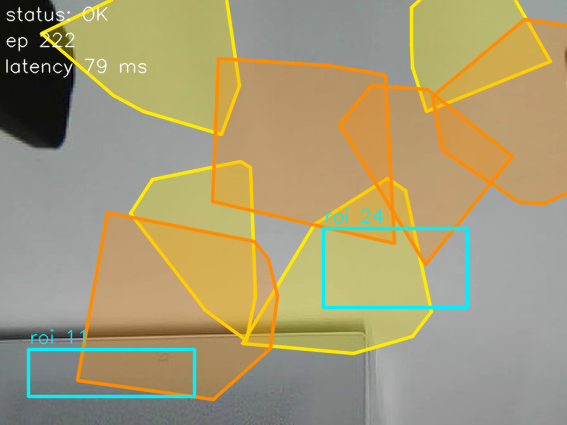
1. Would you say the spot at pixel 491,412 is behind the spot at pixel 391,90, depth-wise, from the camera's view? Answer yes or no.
yes
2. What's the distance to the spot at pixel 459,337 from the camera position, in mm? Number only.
422
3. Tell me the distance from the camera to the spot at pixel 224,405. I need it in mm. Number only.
383
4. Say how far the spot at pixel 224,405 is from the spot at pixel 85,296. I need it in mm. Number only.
100
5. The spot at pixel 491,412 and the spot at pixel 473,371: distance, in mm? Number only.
45
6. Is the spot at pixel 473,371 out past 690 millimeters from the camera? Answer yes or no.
no
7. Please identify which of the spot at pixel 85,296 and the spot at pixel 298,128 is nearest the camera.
spot at pixel 298,128
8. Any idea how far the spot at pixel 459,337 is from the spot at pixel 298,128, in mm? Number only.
169
